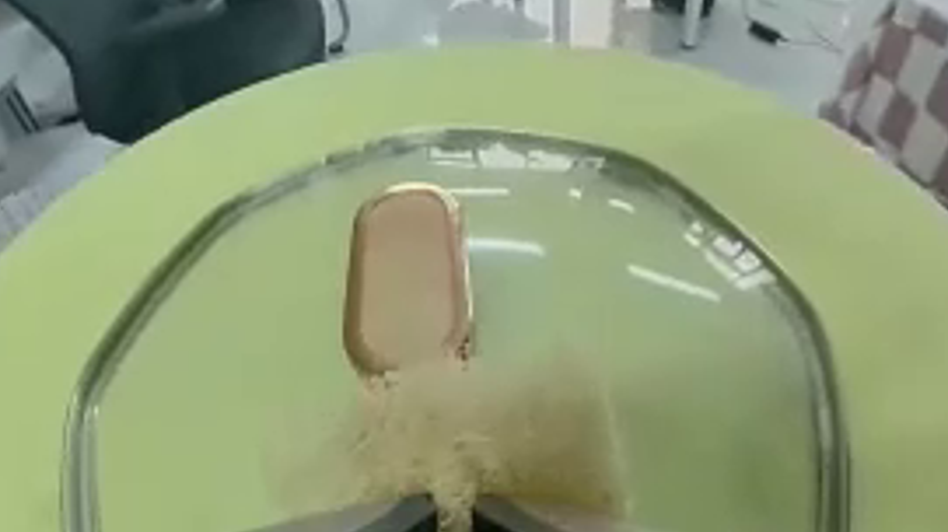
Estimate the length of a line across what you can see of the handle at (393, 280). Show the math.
True size ≈ 3.4 cm
Edges: (348, 280), (467, 280)
Size in the image = 467 - 348 = 119 px
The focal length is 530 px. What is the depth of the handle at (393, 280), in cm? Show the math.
Distance from the camera = focal length * true size / size in the image = 530 * 3.4 / 119 = 15.1 cm
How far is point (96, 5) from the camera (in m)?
1.034
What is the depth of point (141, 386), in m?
0.211
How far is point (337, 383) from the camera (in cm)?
20.7
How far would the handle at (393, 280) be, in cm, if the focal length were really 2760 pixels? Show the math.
Distance from the camera = focal length * true size / size in the image = 2760 * 3.4 / 119 = 78.9 cm
